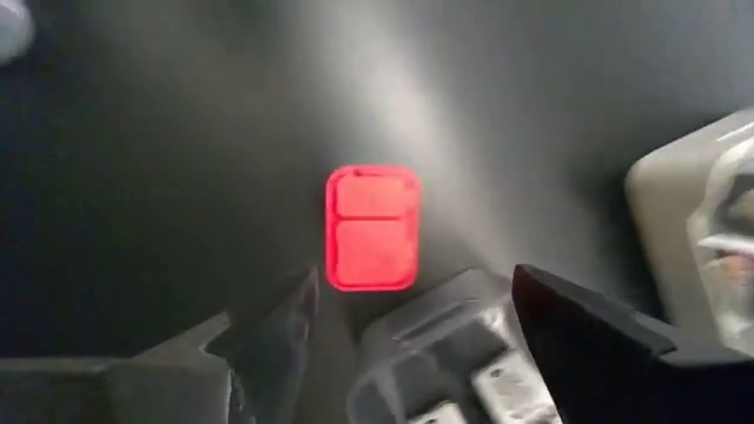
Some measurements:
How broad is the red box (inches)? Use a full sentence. The real-world width of the red box is close to 1.8 inches.
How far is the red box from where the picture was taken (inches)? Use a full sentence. The estimated depth of the red box from the camera is 7.5 inches.
